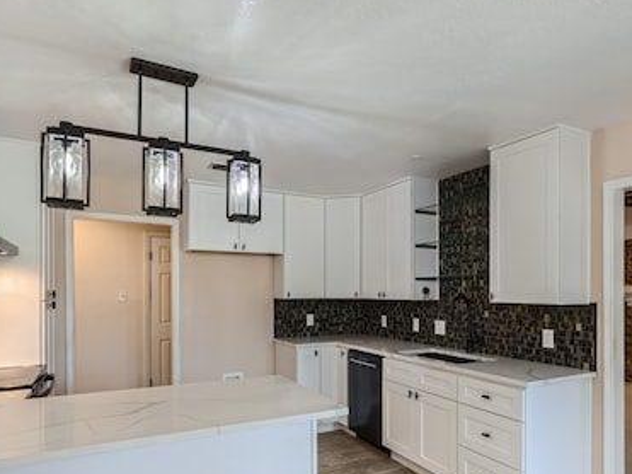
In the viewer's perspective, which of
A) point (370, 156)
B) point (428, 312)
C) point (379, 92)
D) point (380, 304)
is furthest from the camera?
point (380, 304)

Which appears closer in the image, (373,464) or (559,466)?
(559,466)

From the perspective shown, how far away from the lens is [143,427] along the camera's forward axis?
69.8 inches

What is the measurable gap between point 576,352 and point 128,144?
322cm

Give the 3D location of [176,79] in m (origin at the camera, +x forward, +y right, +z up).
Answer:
(2.26, -0.61, 0.69)

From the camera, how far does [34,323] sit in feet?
10.5

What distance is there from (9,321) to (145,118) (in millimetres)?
1593

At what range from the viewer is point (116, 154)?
11.7 feet

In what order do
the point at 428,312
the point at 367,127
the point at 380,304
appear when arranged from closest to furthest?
the point at 367,127 → the point at 428,312 → the point at 380,304

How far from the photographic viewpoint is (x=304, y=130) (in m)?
2.95

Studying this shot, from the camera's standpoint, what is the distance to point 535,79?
215 cm

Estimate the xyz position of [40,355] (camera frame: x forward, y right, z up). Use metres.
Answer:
(3.17, -1.78, -0.79)

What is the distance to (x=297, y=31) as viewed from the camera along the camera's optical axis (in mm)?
1856

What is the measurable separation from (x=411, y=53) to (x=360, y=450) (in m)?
3.19

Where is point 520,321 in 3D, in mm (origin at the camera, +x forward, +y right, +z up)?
(3200, 1491, -615)

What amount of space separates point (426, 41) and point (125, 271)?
14.4ft

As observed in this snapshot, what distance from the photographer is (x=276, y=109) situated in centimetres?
264

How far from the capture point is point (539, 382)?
7.90 ft

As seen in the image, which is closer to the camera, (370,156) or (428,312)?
(370,156)

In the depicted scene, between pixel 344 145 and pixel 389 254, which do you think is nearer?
pixel 344 145

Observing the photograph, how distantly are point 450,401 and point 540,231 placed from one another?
1.24m

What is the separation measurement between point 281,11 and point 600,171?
6.96 feet

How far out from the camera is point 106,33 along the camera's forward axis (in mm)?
1941
